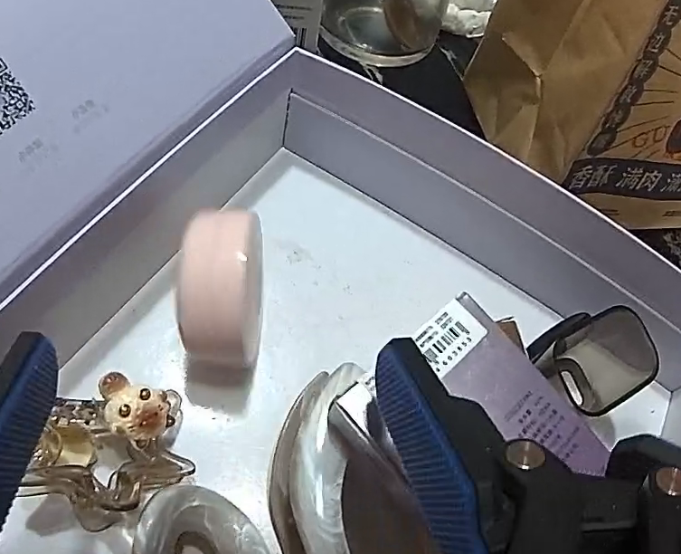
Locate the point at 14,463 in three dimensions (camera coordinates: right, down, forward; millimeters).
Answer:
(-54, 35, 82)

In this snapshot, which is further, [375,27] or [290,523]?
[375,27]

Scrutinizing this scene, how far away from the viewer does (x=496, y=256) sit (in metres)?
0.224

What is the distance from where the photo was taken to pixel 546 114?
0.717 feet

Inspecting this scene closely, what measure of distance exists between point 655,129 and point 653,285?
64 mm

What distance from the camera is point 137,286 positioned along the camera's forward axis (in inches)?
7.54

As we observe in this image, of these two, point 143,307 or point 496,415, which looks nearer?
point 496,415

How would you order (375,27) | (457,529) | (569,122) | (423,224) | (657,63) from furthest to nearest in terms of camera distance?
(375,27), (423,224), (569,122), (657,63), (457,529)

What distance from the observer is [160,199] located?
0.173 m

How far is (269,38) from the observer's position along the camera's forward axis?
19.1 cm

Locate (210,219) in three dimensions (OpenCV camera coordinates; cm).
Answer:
(-3.9, -1.7, 16.5)

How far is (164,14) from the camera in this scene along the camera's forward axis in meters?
0.160

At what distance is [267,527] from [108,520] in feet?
0.166

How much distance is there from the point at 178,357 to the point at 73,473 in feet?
0.188

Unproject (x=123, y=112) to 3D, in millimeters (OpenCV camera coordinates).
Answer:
(-64, -49, 152)

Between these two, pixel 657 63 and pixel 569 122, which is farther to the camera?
pixel 569 122

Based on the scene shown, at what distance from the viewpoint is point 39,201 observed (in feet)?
0.442

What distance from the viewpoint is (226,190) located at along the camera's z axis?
21.4cm

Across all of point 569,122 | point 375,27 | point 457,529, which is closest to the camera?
point 457,529

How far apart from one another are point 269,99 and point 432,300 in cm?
10.1

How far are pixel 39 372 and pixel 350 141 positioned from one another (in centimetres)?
15.8

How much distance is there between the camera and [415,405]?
0.102 meters
